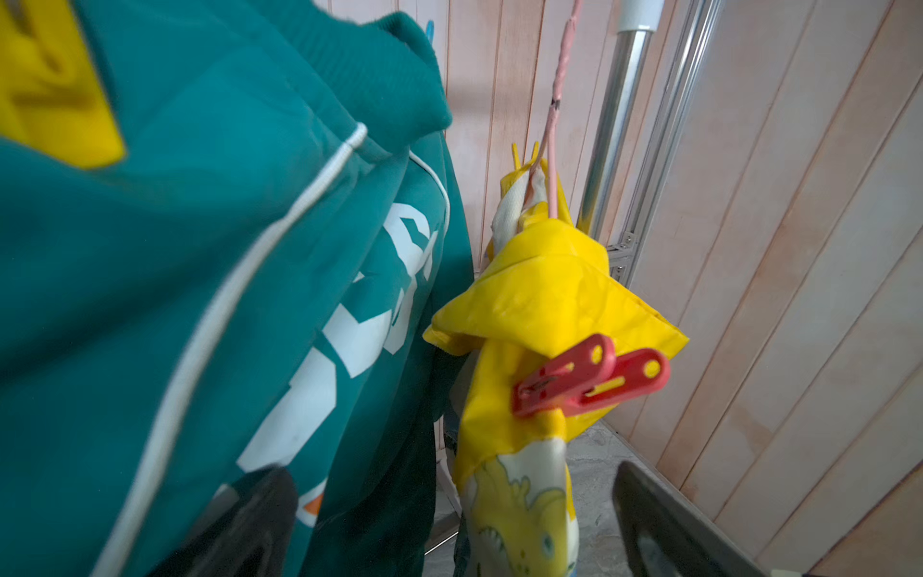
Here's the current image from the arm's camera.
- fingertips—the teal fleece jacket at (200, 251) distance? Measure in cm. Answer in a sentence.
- The teal fleece jacket at (200, 251) lies roughly 8.4 cm from the fingertips.
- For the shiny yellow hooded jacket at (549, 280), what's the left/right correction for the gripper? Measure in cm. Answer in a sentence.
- I need to move sideways to line up with the shiny yellow hooded jacket at (549, 280), and the move is 3.6 cm to the right.
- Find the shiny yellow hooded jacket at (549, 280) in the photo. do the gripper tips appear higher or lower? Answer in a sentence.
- In the photo, the gripper tips appear lower than the shiny yellow hooded jacket at (549, 280).
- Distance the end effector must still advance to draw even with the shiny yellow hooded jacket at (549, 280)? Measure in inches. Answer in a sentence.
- Ignoring sideways offset, the shiny yellow hooded jacket at (549, 280) is ahead of the fingertips along the approach axis by 1.9 in.
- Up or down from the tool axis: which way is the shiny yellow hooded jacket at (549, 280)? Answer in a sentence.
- To aim directly at the shiny yellow hooded jacket at (549, 280), the end effector must shift, in its own frame, up.
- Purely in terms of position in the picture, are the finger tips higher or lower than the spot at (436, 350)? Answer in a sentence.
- The finger tips are lower in the picture.
